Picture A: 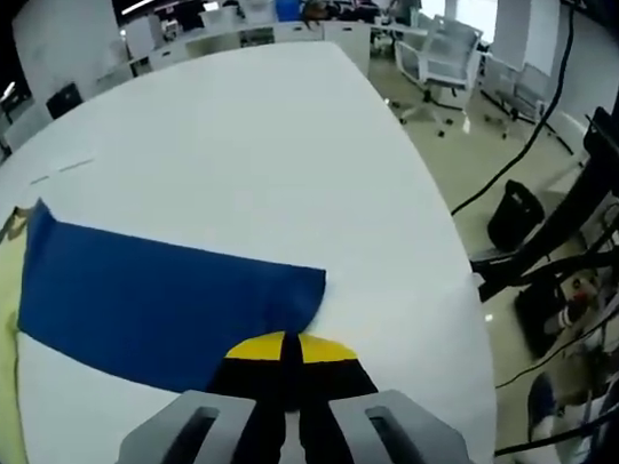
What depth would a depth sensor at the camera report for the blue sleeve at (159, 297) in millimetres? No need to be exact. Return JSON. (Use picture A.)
{"answer_mm": 130}

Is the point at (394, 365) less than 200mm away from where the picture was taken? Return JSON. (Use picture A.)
{"answer": true}

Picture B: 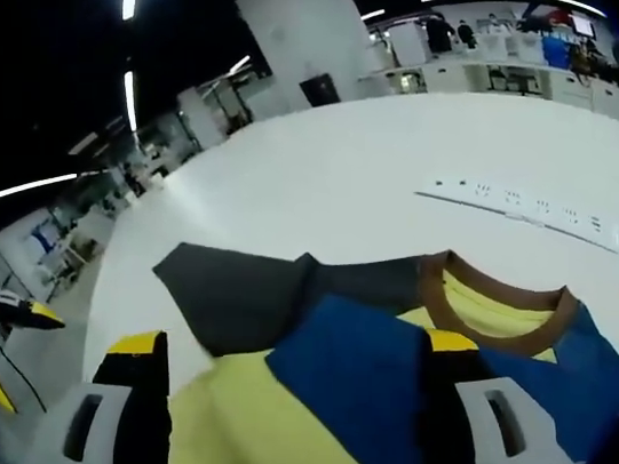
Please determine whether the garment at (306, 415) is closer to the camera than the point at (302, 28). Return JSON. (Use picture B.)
{"answer": true}

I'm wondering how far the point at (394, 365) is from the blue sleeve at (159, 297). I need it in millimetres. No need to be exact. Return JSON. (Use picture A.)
{"answer_mm": 146}

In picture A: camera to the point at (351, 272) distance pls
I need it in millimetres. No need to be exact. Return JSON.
{"answer_mm": 145}

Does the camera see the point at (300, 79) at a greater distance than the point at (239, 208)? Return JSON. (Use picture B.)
{"answer": true}

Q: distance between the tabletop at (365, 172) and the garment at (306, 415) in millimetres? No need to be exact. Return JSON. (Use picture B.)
{"answer_mm": 350}

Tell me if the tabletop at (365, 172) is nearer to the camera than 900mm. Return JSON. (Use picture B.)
{"answer": true}

